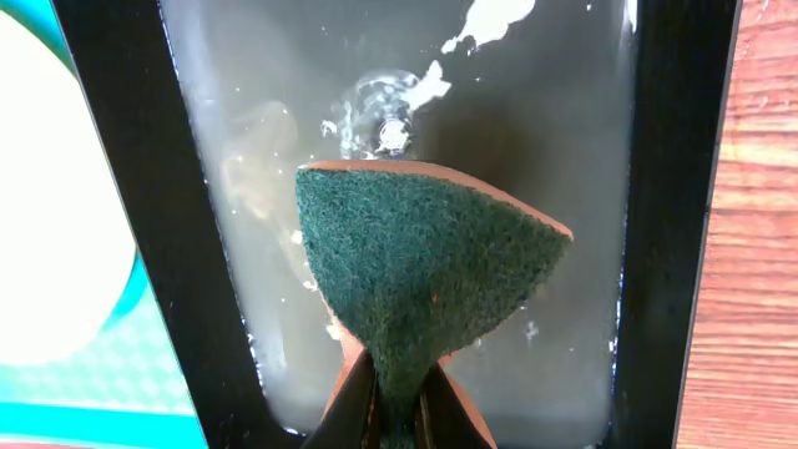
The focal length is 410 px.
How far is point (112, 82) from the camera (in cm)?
13.9
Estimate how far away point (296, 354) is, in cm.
20.4
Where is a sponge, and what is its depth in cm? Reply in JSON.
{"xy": [433, 251], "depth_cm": 7.7}
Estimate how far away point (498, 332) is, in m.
0.179
